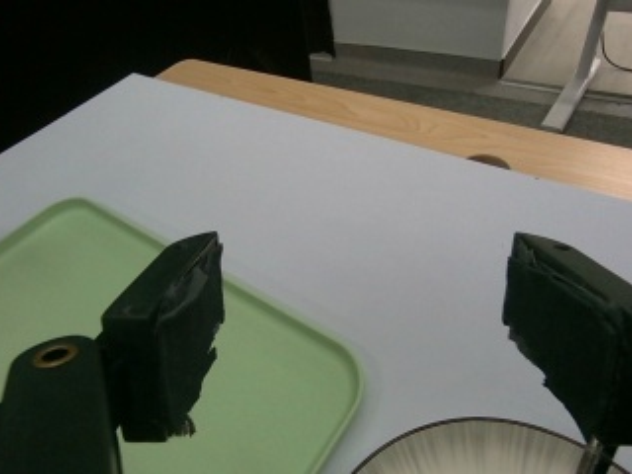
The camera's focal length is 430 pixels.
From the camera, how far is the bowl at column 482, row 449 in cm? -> 21.6
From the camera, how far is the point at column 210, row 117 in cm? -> 53.8
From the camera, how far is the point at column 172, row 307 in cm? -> 7.3
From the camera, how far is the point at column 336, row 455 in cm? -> 24.7
